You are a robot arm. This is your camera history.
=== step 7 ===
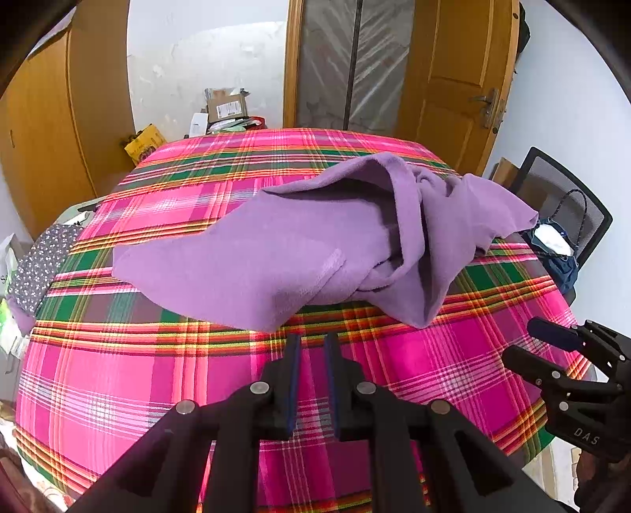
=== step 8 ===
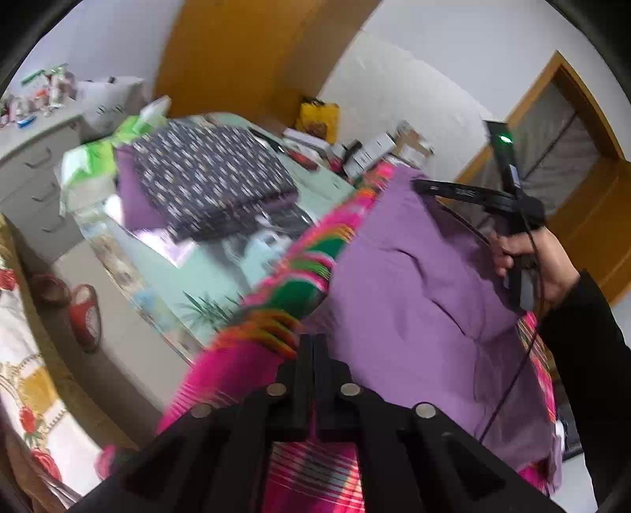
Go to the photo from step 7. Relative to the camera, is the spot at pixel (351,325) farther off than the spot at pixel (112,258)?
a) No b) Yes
a

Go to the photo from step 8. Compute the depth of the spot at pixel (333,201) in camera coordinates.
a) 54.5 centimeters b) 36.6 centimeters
a

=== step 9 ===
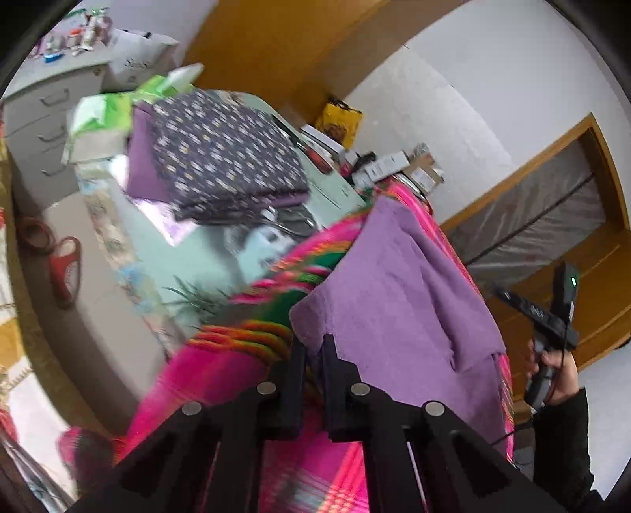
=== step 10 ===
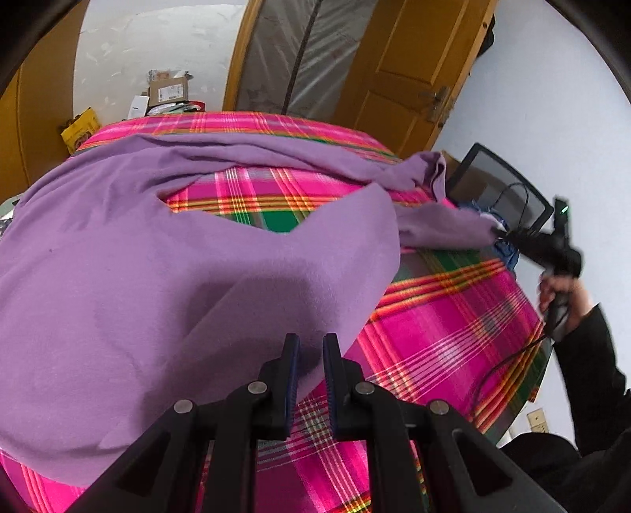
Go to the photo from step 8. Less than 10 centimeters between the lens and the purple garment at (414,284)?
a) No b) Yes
a

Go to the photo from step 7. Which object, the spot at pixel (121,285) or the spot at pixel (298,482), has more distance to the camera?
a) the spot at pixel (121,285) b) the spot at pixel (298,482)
a

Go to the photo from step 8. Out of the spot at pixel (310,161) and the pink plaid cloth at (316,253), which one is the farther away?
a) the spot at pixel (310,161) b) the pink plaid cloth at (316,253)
a

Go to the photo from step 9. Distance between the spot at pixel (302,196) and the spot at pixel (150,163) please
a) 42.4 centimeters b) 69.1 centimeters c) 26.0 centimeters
c

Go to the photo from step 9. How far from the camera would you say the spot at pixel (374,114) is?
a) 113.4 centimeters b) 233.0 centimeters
a

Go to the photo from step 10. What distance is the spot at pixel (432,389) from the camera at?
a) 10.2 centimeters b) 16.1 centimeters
b

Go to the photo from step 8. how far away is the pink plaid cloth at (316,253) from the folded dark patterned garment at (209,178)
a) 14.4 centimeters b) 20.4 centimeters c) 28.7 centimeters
b

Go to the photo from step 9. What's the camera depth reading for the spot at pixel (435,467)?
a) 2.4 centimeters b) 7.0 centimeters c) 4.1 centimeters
c

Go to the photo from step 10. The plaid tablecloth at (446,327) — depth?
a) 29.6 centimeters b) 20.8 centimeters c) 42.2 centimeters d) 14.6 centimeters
b

